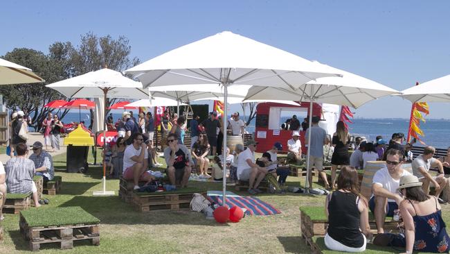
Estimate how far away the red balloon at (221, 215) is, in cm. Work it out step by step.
Endpoints: (221, 205), (221, 223)
Actual size ~ 27.7 cm
Apparent size = 223 - 205 = 18 px
Focal length ~ 470 px
Depth = focal length * actual size / apparent size = 470 * 27.7 / 18 = 723.3 cm
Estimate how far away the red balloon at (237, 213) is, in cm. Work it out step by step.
Endpoints: (236, 205), (236, 222)
Actual size ~ 26.6 cm
Apparent size = 222 - 205 = 17 px
Depth = focal length * actual size / apparent size = 470 * 26.6 / 17 = 735.4 cm
